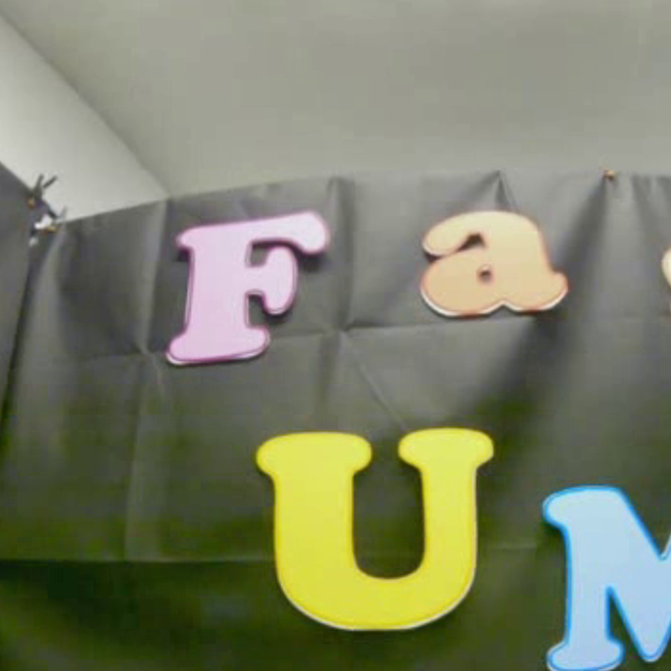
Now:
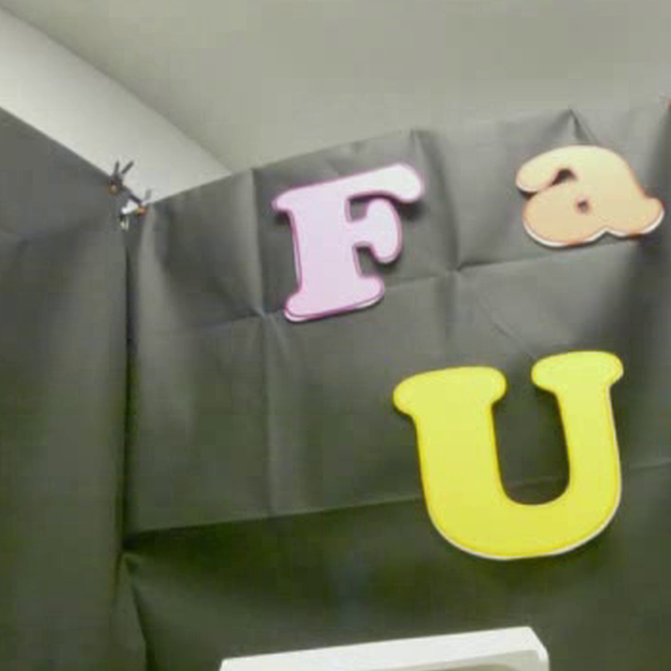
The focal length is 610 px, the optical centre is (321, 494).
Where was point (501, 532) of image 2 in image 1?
[348, 602]
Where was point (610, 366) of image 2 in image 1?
[482, 445]
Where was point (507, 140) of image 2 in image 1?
[426, 198]
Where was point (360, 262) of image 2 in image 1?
[249, 311]
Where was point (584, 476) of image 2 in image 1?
[438, 555]
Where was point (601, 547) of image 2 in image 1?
[448, 626]
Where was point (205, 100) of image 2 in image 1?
[157, 118]
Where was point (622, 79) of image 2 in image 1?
[566, 142]
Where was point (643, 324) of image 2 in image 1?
[525, 404]
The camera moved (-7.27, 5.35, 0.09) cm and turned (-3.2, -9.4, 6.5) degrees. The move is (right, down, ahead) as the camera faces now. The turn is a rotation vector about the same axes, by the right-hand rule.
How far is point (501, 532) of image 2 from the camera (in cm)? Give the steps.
In image 1: (348, 602)
Lens distortion: too large to triangulate
Estimated depth ~ 90.9 cm
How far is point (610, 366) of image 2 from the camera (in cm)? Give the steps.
In image 1: (482, 445)
Lens distortion: too large to triangulate
Estimated depth ~ 86.6 cm
